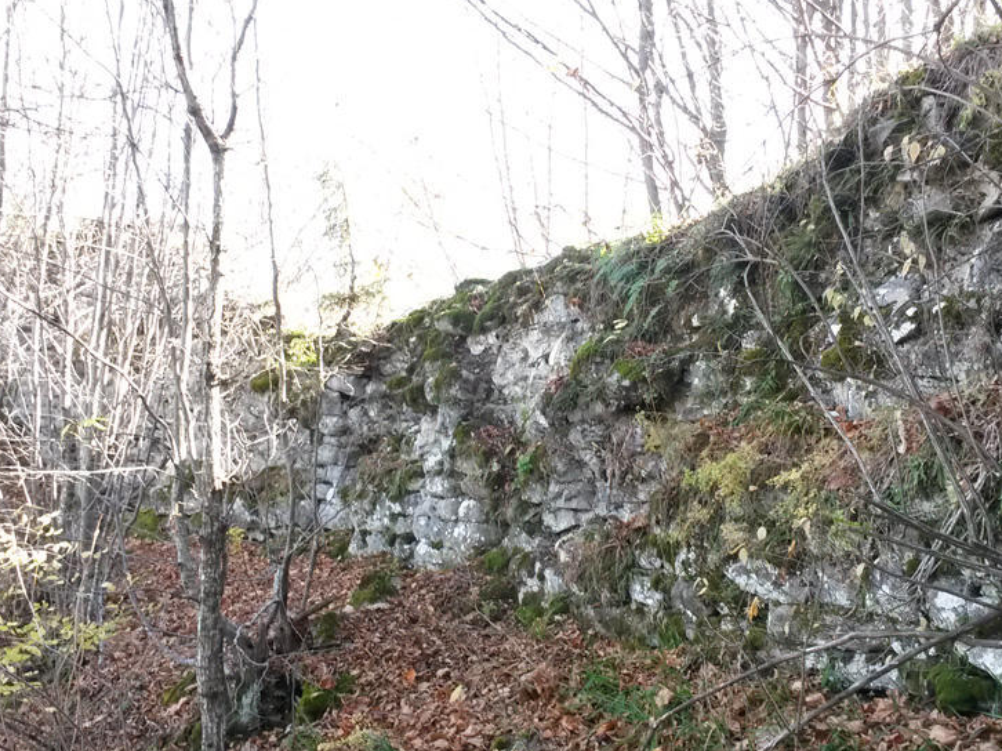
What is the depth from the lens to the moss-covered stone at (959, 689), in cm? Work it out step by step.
Edge pixels: (911, 664), (993, 707)
Actual span across the view ≈ 36.1 cm
Apparent span = √((993 - 911)² + (707 - 664)²) = 93 px
Focal length ≈ 870 px
Depth = focal length · actual span / apparent span = 870 · 36.1 / 93 = 337.7 cm
